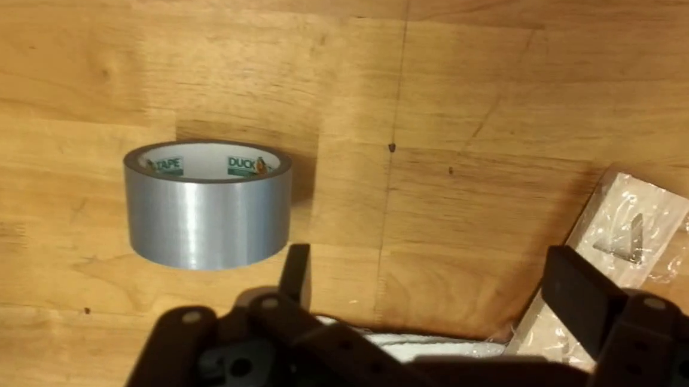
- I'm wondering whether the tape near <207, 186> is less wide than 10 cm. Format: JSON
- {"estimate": true}
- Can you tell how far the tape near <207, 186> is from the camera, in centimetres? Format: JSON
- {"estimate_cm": 21.1}
